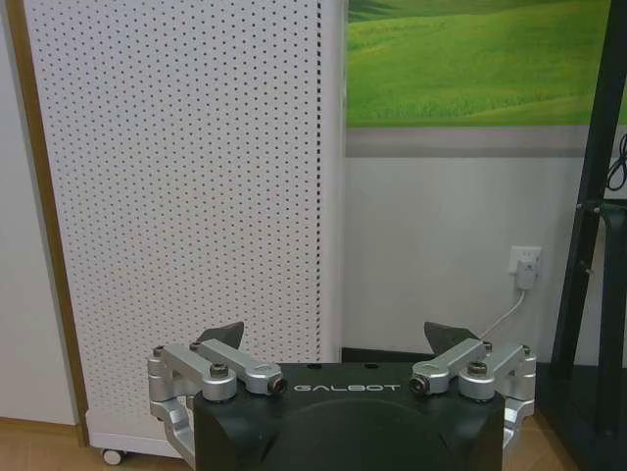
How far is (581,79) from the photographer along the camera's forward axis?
3.311 feet

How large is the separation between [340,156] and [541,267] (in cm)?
78.3

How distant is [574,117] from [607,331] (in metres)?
0.566

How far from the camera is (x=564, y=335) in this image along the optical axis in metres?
1.051

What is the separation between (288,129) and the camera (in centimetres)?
64.6

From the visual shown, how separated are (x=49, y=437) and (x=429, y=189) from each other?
1226 millimetres

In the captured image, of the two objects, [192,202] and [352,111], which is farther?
[352,111]

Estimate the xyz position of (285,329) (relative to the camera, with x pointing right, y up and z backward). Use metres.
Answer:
(-0.056, -0.166, -0.737)

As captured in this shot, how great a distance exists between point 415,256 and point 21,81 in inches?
41.52

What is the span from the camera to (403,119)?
110.5 cm

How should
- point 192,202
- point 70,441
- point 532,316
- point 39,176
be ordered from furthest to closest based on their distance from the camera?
point 532,316 > point 70,441 > point 39,176 > point 192,202

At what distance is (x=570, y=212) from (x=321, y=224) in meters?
0.829

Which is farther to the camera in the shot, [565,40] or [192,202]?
[565,40]

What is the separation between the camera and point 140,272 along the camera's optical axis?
758 mm

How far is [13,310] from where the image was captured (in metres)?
0.867

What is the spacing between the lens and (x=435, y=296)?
4.000ft

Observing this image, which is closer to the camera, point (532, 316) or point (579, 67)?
point (579, 67)

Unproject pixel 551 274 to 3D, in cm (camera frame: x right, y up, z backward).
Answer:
(70.4, -9.5, -114.3)

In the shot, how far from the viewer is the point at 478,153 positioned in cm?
109.5

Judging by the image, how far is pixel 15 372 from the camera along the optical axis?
913 millimetres

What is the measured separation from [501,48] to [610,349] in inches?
31.24

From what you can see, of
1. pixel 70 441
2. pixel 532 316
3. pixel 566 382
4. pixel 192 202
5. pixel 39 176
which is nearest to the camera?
pixel 192 202

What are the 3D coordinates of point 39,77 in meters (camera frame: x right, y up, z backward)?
(-0.498, 0.299, -0.691)
